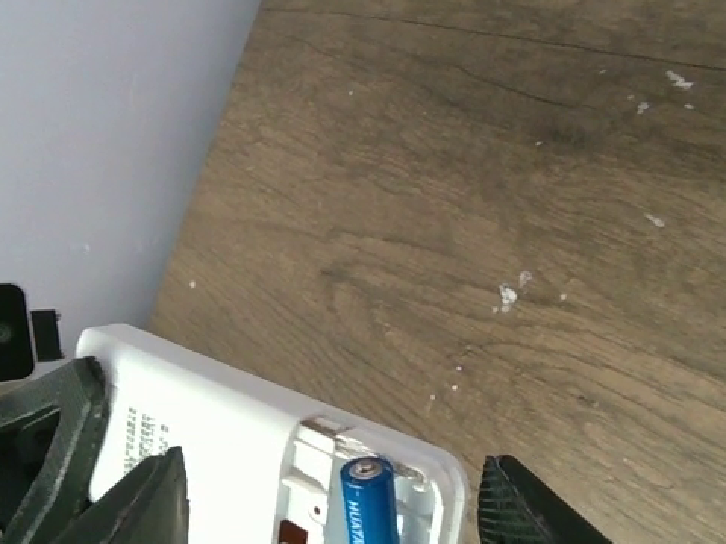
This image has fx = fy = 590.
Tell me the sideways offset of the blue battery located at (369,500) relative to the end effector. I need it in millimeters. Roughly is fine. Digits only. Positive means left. -2
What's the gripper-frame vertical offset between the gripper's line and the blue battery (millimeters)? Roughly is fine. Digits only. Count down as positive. +10
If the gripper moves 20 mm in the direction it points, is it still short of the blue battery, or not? no
